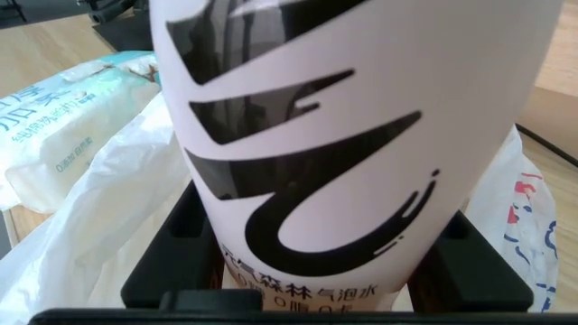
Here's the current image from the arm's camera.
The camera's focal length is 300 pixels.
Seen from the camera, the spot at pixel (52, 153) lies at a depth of 9.0 inches.
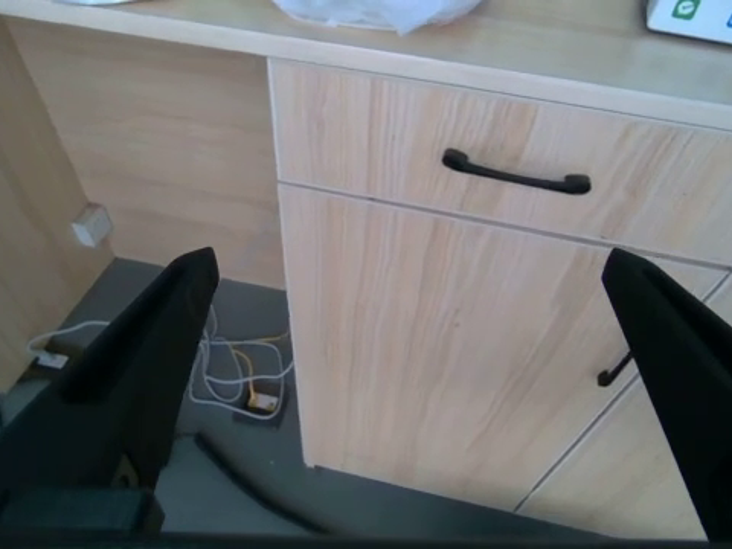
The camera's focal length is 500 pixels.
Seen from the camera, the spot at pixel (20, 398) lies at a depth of 45.9 inches.
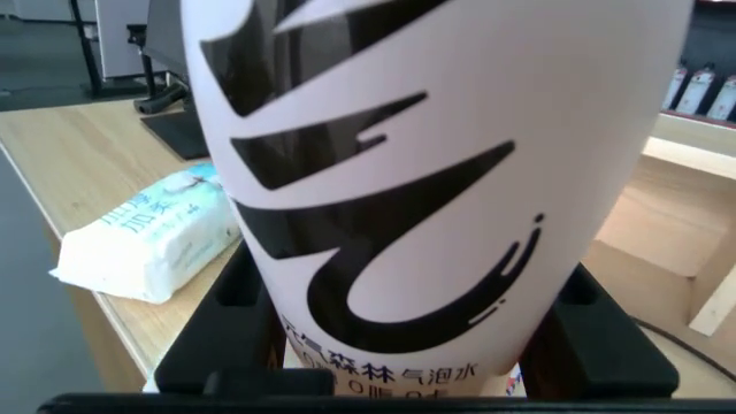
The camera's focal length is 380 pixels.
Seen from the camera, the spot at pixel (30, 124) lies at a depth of 26.0 inches.
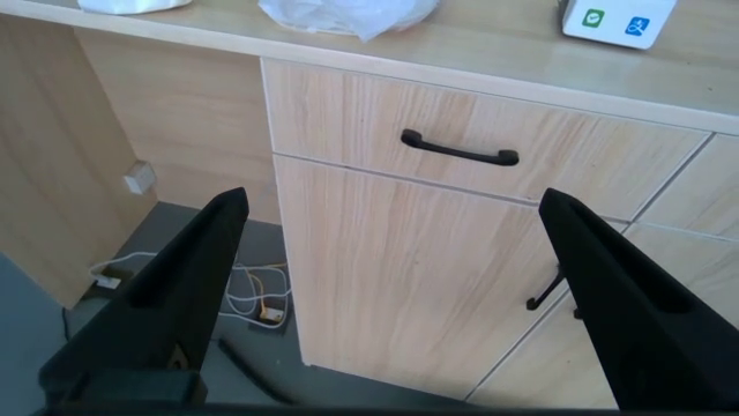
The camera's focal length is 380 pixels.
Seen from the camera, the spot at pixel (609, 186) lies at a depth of 15.7 inches.
